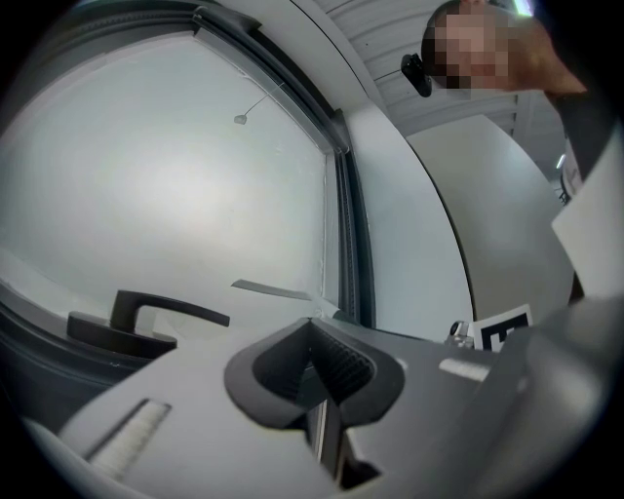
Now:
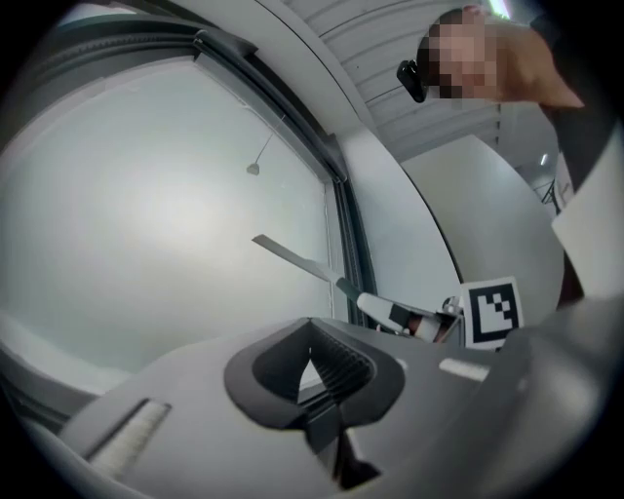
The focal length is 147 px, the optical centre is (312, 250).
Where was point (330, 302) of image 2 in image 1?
[321, 269]
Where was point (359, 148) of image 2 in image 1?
[365, 122]
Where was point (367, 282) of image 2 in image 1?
[362, 253]
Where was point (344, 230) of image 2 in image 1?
[342, 200]
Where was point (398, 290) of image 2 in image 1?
[396, 266]
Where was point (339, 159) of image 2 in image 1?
[344, 133]
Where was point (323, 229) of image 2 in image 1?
[320, 198]
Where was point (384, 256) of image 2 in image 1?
[383, 230]
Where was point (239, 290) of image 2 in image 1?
[218, 242]
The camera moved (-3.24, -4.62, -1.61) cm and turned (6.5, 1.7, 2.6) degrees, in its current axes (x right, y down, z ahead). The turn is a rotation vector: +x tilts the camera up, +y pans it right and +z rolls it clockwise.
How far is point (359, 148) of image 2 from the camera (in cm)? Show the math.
Same point in image 1: (365, 122)
Lens distortion: too large to triangulate
Depth by eye ≈ 78.5 cm
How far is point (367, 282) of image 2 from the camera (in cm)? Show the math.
Same point in image 1: (362, 253)
Lens distortion: small
Without the rotation = (362, 253) rotated by (-6.5, -1.7, -2.6) degrees = (358, 267)
Shift in y = 267 - 282 = -15 px
Pixels from centre = 267 - 250 = 17 px
Depth = (focal length * move down - pixels from centre * move ahead) / shift = (147 * (-4.62) - 17 * (-1.61)) / (-15) = (-679.14 - (-27.37)) / (-15) = -651.77 / (-15) = 43.5 cm
